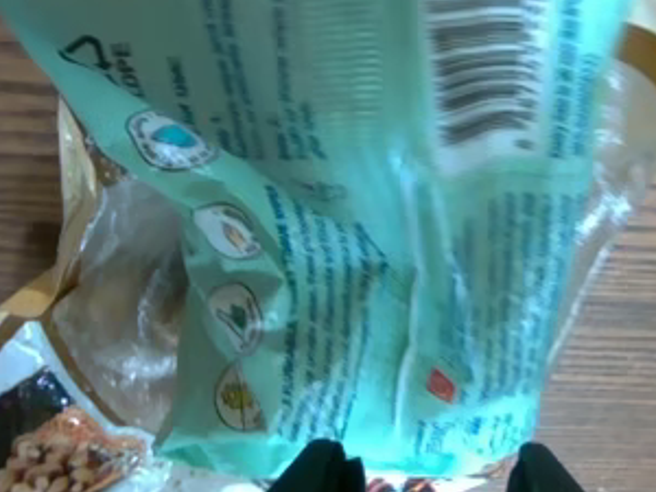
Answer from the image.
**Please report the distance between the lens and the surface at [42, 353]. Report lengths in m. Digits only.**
0.171

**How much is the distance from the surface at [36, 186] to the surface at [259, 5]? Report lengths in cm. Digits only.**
10.2

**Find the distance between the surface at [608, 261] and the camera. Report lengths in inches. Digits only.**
6.6

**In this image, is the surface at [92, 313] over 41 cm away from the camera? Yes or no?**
No

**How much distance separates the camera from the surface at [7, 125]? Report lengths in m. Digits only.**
0.161

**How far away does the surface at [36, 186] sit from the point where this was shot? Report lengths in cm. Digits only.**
17.2

